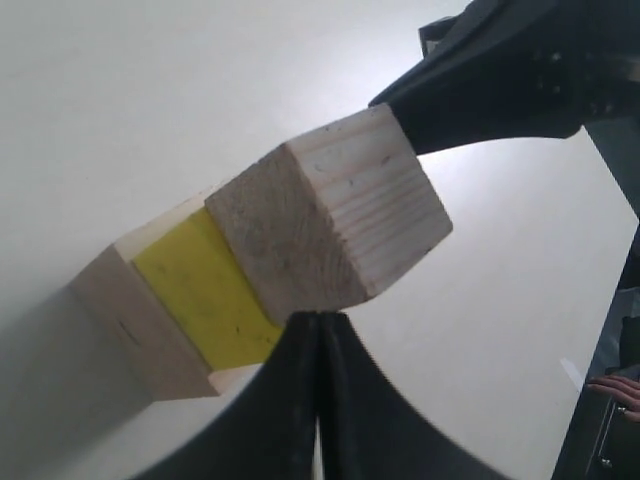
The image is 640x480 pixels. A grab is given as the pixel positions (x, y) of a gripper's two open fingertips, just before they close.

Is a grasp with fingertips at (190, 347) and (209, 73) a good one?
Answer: No

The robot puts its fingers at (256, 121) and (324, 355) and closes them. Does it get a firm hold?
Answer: Yes

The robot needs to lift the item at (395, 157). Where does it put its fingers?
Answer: [[295, 117], [340, 340]]

